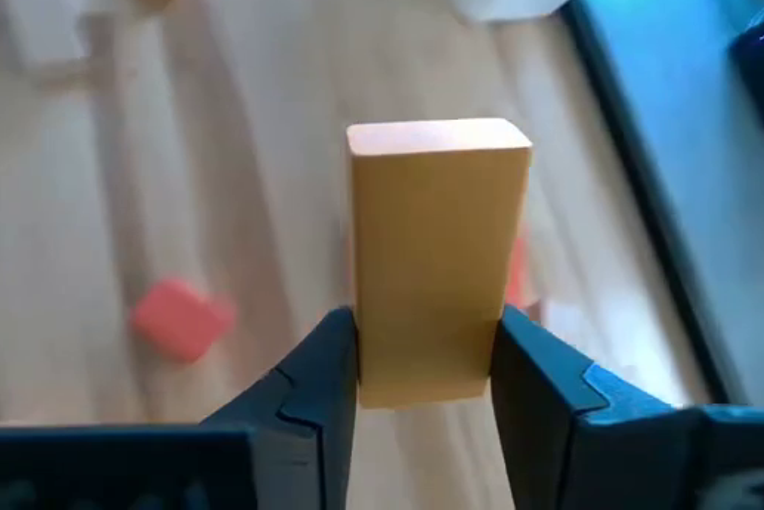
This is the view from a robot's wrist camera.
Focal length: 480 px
<question>For a robot that picked up the plain tan wooden bar, which way would it carry it to reach the red block at (181, 320), left or right in the frame?</question>
<answer>Left.</answer>
<question>Camera-relative depth: does the plain tan wooden bar move closer or farther to get to the red block at (181, 320)?</question>
<answer>Farther.</answer>
<question>To get the plain tan wooden bar onto the red block at (181, 320), is the required image direction down or up?</question>
<answer>Down.</answer>
<question>Is the plain tan wooden bar broader than 4.4 cm? (Y/N)</question>
<answer>N.</answer>
<question>Assess: is the red block at (181, 320) narrow enough for a finger spread of 1.9 cm? (Y/N)</question>
<answer>N.</answer>
